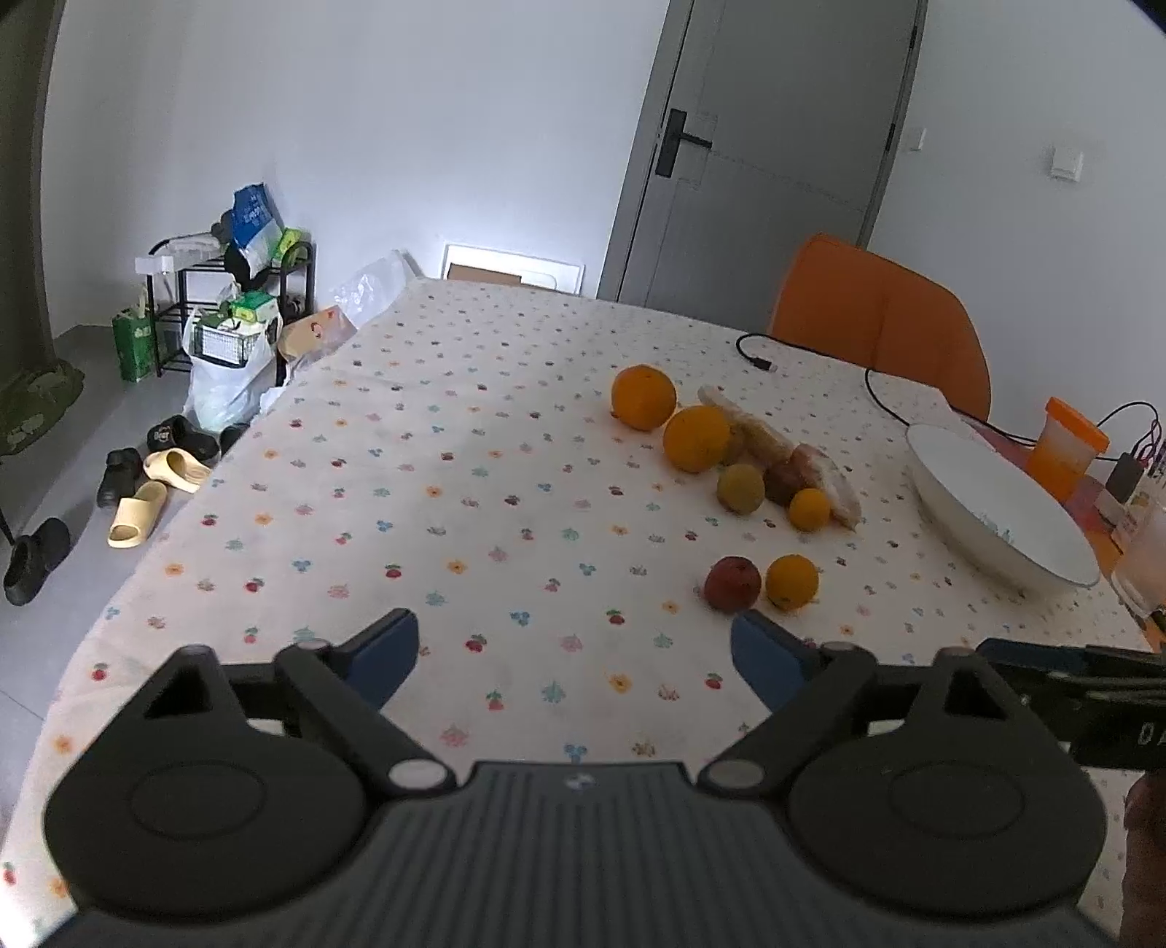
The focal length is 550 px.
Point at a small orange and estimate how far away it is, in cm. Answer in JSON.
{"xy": [641, 389], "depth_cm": 33.4}
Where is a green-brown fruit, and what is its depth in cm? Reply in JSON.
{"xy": [742, 485], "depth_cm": 28.8}
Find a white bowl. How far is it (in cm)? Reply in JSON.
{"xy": [1002, 518], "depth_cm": 37.0}
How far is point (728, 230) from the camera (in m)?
1.612
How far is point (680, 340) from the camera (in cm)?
53.5
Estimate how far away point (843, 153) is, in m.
1.440
